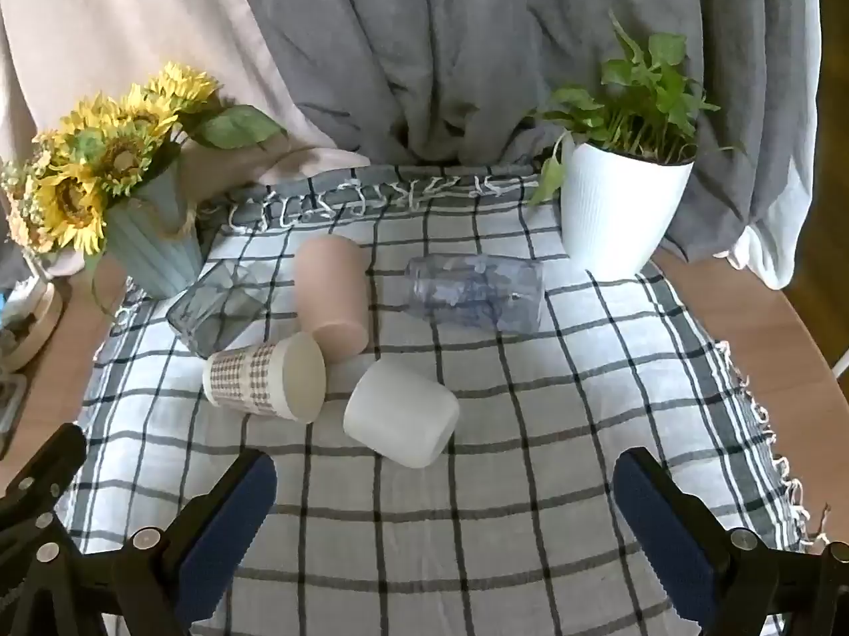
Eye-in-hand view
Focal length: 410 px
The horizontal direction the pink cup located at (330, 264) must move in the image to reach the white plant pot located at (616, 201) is right.
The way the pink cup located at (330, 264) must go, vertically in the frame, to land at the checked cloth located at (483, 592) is down.
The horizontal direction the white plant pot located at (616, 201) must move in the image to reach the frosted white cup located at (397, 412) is left.
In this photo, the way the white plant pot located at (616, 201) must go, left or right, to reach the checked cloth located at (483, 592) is left.
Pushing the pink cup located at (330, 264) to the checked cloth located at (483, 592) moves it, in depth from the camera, closer
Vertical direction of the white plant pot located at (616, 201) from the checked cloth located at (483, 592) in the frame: up
